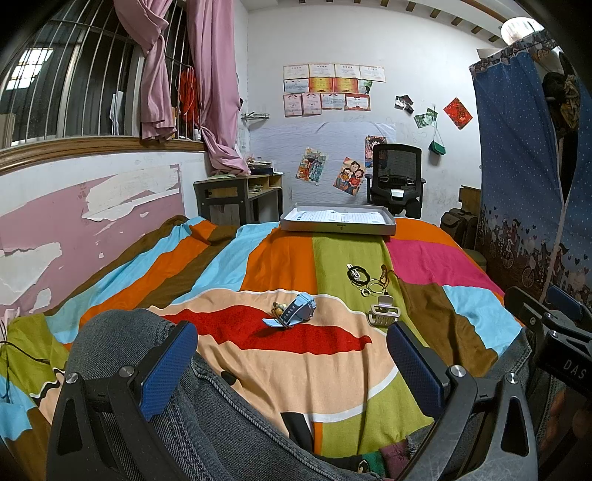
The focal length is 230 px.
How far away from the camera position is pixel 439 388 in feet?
0.185

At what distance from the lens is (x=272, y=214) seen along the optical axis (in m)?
2.638

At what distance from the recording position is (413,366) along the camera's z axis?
7.6 cm

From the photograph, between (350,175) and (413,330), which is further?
(350,175)

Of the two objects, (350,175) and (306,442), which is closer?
(306,442)

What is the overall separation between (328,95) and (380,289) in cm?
241.6

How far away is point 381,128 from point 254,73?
5.346 feet

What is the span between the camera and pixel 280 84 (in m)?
2.055

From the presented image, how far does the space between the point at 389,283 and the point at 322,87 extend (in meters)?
2.455

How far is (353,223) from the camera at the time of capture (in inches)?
24.48

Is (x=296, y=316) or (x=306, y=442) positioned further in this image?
(x=296, y=316)

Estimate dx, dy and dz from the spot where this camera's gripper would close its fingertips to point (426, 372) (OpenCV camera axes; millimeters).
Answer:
(50, 8, -64)

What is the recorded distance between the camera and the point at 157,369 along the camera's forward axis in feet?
0.223

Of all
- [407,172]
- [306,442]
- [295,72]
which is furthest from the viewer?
[295,72]

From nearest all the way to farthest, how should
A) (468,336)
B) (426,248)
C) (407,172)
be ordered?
(468,336) < (426,248) < (407,172)

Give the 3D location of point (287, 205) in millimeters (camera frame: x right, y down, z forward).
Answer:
(-59, -607, 2582)

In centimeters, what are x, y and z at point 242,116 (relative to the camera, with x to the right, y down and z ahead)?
(-55.4, -154.9, 210.8)

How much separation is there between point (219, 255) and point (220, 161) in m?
1.056

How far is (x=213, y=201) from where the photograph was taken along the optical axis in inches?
57.56

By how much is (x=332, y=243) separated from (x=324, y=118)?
2.136 metres

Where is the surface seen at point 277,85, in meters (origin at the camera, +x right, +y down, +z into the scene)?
(-0.177, -1.972, 2.063)

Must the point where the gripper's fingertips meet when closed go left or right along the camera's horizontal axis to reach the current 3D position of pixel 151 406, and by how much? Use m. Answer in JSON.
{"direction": "left", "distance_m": 0.051}

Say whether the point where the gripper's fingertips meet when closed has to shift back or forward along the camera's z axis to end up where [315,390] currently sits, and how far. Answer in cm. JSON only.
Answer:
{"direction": "forward", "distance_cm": 14.7}

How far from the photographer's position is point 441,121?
1.865 meters

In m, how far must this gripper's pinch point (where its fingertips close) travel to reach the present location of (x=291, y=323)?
0.282

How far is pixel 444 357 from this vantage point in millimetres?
302

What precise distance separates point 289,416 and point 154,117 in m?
1.248
